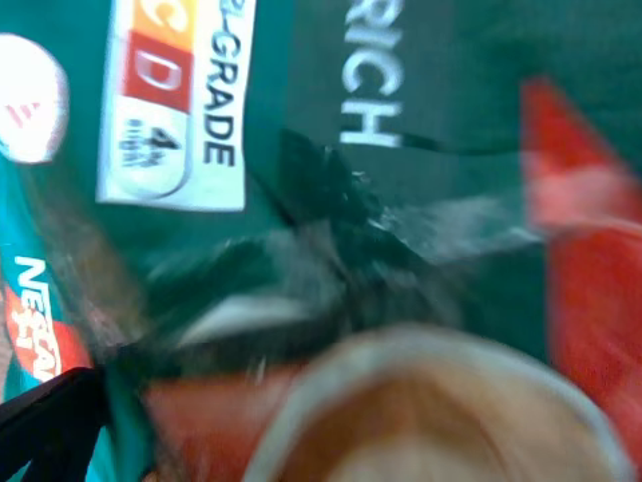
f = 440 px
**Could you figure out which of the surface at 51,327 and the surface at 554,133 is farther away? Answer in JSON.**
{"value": "surface at 554,133"}

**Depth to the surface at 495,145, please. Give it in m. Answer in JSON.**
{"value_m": 0.128}

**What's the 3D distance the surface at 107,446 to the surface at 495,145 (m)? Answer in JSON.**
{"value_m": 0.126}

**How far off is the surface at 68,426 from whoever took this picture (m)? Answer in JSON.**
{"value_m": 0.081}

